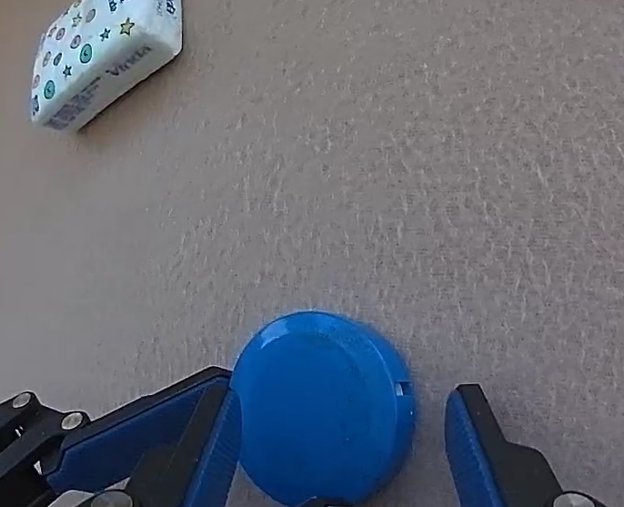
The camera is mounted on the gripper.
Query: The surface at (197,169) — depth? (Unit: centimetres) A rough figure will do. Just the number.
Result: 19
Query: which one is more distant the surface at (115,195) or the surface at (171,327)
Result: surface at (115,195)
Query: depth from camera for the surface at (480,159)
(Unit: centimetres) A rough figure will do. Just the number.
Result: 13
Query: Depth estimate for the surface at (58,421), please. (Unit: centimetres) A rough figure will do. Just the number.
Result: 14
Query: how far the surface at (480,159) from the surface at (197,169)
(Unit: centimetres) A rough figure will do. Just the number.
Result: 10
Query: The surface at (81,22) is how far from the camera? (Unit: centimetres) A rough figure will do. Just the number.
Result: 21
